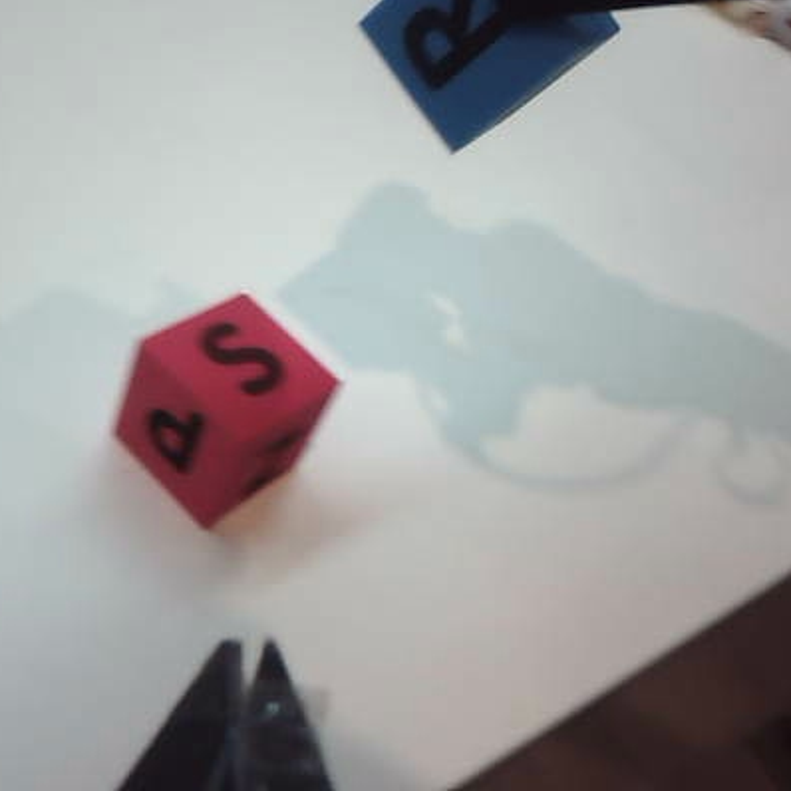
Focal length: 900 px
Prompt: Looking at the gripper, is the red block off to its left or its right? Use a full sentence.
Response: Compared with the jaws, the red block is off to the left.

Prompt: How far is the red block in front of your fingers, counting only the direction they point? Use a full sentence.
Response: In the pointing direction, the distance still to close between the jaws and the red block is 7.1 in.

